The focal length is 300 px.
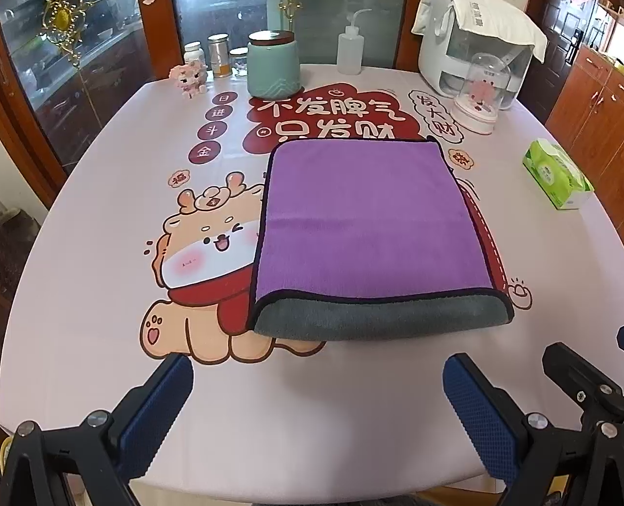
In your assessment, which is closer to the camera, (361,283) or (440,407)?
(440,407)

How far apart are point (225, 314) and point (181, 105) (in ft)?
1.684

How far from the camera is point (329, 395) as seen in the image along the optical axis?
26.0 centimetres

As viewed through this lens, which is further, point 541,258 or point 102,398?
point 541,258

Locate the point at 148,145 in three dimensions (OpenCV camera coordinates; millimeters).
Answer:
(-308, -208, 481)

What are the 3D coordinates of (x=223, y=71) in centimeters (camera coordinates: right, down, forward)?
(-22.2, -46.2, 63.4)

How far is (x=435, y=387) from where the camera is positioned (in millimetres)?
262

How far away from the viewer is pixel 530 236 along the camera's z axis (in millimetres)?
378

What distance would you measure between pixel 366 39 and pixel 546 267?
0.726 m

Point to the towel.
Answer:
(370,228)

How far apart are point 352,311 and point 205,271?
6.79 inches

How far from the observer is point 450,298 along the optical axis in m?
0.300

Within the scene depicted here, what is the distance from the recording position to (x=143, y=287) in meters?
0.318

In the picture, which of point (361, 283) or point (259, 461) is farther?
point (361, 283)

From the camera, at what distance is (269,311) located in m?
0.280

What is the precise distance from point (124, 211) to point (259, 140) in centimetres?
24.7

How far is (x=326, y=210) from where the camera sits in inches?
14.98

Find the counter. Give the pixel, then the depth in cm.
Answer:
(88,243), 35.4 cm

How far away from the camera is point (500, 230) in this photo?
381 mm
